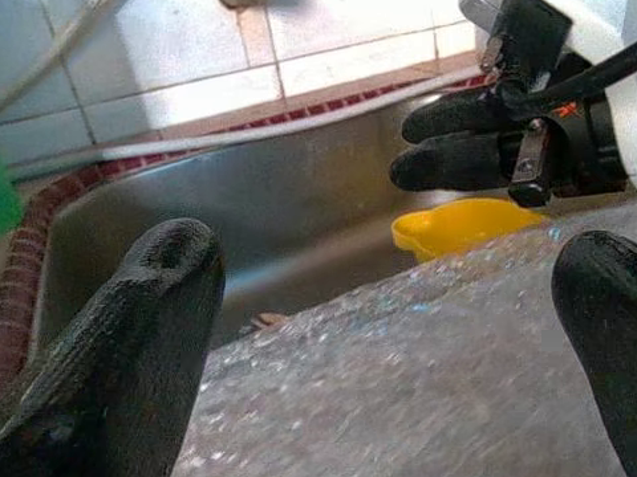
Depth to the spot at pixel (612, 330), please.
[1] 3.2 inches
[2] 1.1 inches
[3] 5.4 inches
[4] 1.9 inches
1
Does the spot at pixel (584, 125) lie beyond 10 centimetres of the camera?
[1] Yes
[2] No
1
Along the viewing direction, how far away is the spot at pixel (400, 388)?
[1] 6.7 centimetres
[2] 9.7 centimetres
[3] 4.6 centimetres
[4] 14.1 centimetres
4
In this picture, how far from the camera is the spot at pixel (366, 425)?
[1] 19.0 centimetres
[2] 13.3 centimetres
2
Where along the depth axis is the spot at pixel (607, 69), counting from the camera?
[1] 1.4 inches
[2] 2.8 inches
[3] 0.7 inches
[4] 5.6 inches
4
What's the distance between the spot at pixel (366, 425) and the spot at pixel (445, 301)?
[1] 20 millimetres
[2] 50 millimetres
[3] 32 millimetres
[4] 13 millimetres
2
